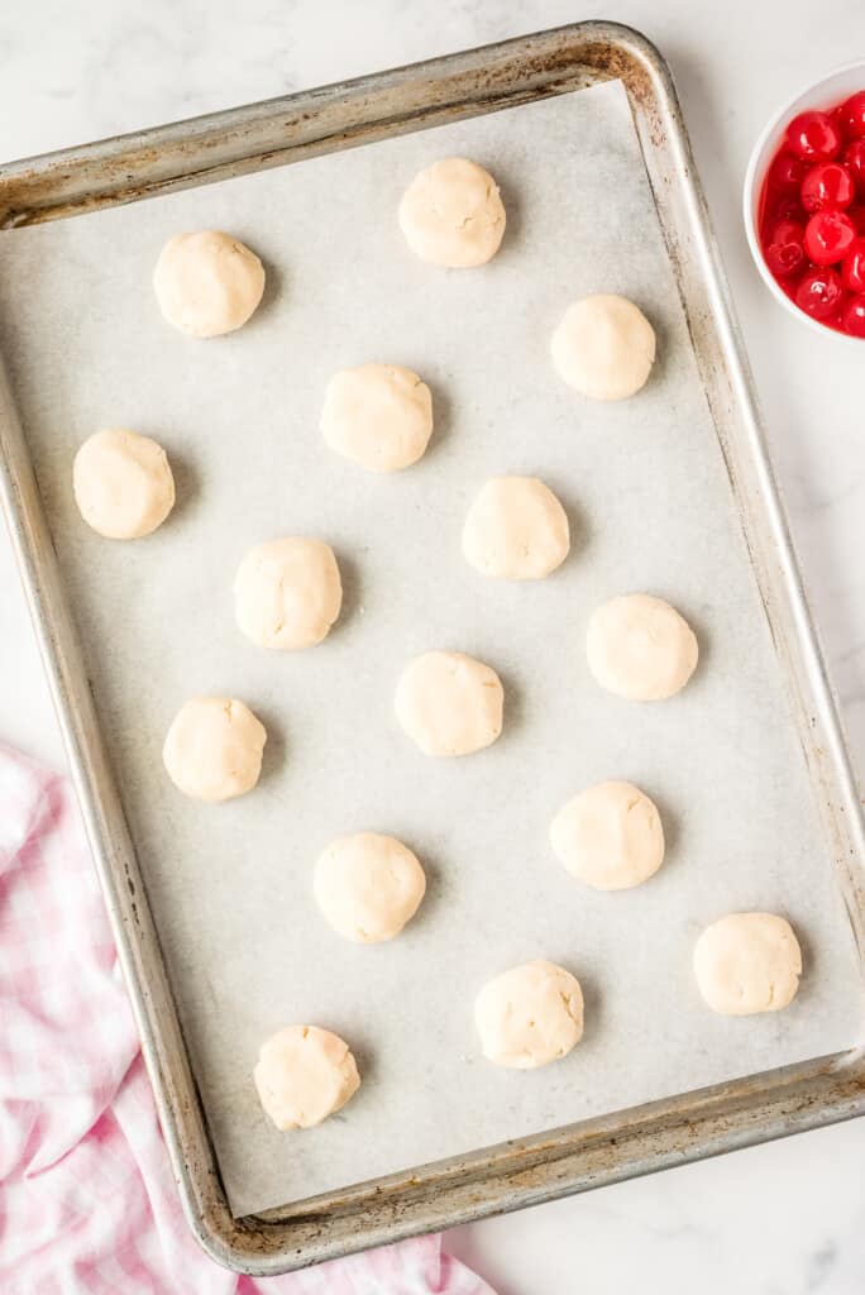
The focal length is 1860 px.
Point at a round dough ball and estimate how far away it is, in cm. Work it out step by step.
Position in the image: (608, 837)
Edges: (553, 822), (663, 850)
Apparent span = sqrt((663 - 553)^2 + (850 - 822)^2) = 114 px
Real span: about 4.1 cm
Distance = focal length * real span / apparent span = 1860 * 4.1 / 114 = 66.9 cm
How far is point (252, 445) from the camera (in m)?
0.683
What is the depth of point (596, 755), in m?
0.687
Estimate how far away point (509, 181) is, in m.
0.686
